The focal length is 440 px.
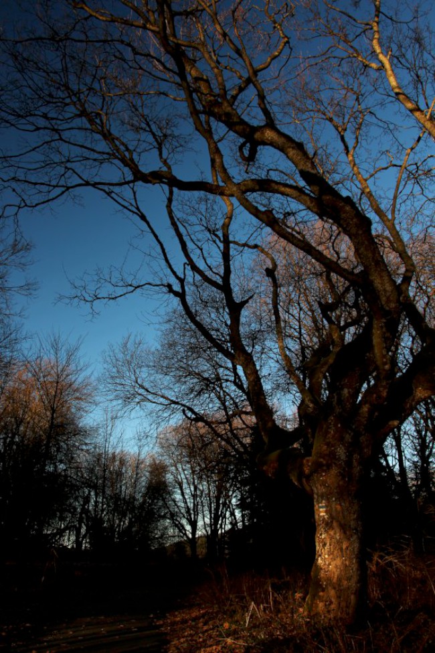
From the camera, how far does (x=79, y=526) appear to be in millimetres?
30516

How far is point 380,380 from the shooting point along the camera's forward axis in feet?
18.6

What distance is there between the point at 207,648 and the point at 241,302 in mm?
5062

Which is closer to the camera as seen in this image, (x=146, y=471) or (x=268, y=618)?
(x=268, y=618)

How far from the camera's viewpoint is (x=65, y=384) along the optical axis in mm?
21422

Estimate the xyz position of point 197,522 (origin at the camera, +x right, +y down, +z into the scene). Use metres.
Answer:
(-1.77, 16.99, 37.94)

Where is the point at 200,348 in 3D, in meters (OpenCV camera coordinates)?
(-0.57, 0.74, 14.73)

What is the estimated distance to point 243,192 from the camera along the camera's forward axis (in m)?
6.86

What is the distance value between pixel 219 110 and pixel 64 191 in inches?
116

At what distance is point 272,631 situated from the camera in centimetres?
528

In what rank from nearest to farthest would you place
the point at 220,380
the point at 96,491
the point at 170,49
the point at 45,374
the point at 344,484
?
1. the point at 344,484
2. the point at 170,49
3. the point at 220,380
4. the point at 45,374
5. the point at 96,491

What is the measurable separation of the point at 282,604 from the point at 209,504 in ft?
102

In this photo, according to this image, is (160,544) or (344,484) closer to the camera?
(344,484)

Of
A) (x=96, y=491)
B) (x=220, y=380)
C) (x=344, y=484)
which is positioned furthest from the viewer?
(x=96, y=491)

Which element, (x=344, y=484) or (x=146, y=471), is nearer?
(x=344, y=484)

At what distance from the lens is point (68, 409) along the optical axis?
22.7 metres

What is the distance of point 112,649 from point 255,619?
2.16 metres

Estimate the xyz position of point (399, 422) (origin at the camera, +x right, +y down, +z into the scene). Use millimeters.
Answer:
(2436, 1287, 5848)

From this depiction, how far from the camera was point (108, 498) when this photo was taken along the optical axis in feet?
120

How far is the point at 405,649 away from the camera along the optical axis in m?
3.73

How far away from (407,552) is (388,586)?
0.85 meters

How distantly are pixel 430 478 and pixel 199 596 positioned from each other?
9568mm

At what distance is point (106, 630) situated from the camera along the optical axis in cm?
828
